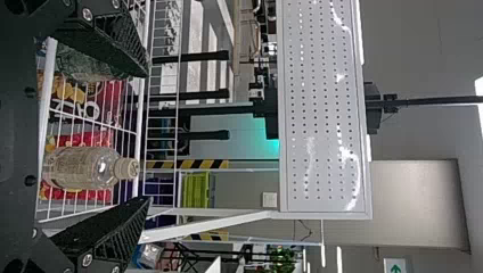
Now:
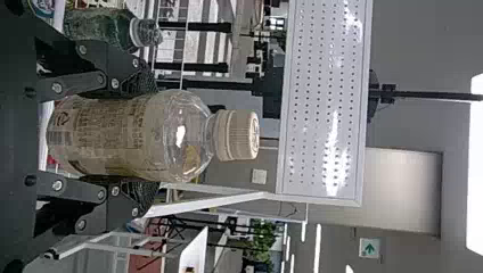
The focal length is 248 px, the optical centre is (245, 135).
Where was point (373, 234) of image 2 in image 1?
[397, 254]
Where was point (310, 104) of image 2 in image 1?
[307, 117]
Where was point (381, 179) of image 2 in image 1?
[396, 192]
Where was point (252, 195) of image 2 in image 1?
[256, 215]
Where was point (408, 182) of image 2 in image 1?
[425, 193]
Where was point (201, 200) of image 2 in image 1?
[200, 223]
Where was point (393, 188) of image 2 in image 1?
[410, 200]
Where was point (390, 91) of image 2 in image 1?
[391, 101]
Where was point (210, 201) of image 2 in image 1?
[210, 224]
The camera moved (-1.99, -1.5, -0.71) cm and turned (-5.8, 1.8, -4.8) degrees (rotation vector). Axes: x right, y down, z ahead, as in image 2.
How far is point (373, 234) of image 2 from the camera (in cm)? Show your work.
Same point in image 1: (397, 254)
Lens distortion: small
Corrected for the turn = (397, 254) rotated by (5.8, -1.8, 4.8) degrees = (371, 234)
Disparity in x = 371 - 373 = -2 px, too small to triangulate
Depth by eye ≈ 295.3 cm
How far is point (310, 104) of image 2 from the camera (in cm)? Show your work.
Same point in image 1: (307, 117)
Lens distortion: small
Corrected for the turn = (307, 117) rotated by (5.8, -1.8, 4.8) degrees = (302, 97)
Disparity in x = 302 - 310 = -8 px, too small to triangulate
Depth by eye ≈ 56.9 cm
